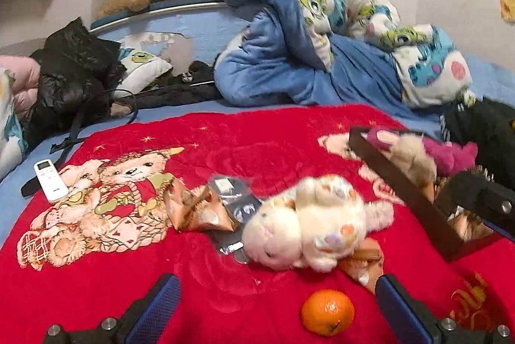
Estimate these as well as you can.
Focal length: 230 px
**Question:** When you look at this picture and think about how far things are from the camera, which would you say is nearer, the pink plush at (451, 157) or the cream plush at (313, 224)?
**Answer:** The cream plush

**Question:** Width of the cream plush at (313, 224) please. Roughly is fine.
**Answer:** 10 cm

